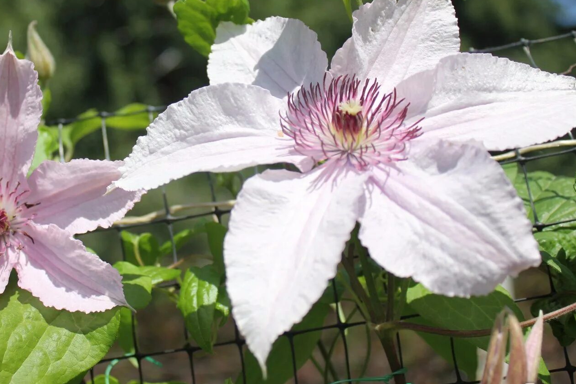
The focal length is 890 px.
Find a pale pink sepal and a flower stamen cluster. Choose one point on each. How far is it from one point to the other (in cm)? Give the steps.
Pale pink sepal: at (287, 247), depth ~ 26.2 cm
Flower stamen cluster: at (348, 122), depth ~ 29.6 cm
Offset across the image ~ 4.4 cm
Depth offset = 29.6 - 26.2 = 3.4 cm
Straight-line distance = sqrt(offset across the image**2 + depth offset**2) = sqrt(4.4**2 + 3.4**2) = 5.6 cm
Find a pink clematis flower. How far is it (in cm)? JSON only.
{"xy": [360, 151], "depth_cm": 29.5}
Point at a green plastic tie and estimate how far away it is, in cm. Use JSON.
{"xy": [114, 364], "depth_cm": 37.9}
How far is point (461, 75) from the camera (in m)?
0.292
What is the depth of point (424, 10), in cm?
30.6
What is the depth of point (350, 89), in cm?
30.9
